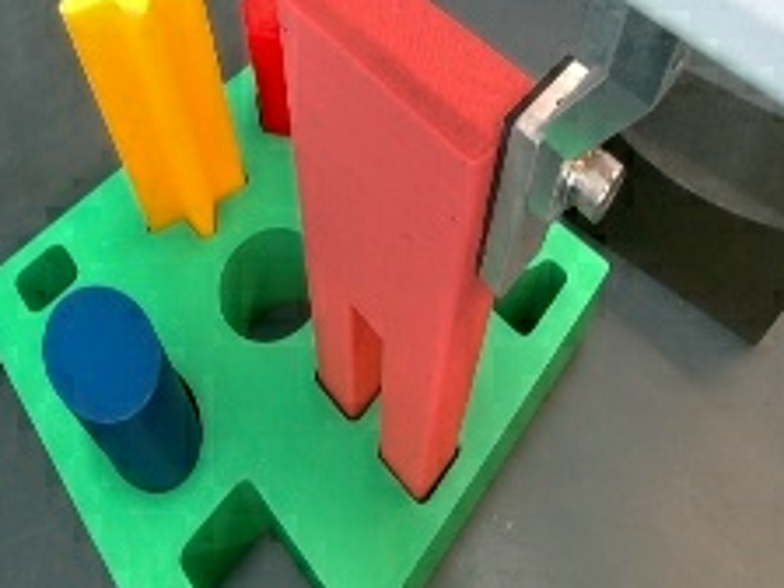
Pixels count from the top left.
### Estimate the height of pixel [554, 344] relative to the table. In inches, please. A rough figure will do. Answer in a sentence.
It's 2 inches up.

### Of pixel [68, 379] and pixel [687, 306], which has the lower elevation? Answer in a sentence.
Pixel [687, 306] is lower.

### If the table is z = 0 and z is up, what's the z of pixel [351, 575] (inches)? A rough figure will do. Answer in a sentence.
It's 2 inches up.

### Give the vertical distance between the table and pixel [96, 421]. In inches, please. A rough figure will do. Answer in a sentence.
Its height is 4 inches.

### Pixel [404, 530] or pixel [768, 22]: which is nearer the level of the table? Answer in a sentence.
Pixel [404, 530] is lower.

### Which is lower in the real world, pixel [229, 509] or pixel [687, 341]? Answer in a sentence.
Pixel [687, 341] is lower.

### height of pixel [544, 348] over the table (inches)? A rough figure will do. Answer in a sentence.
Its height is 2 inches.

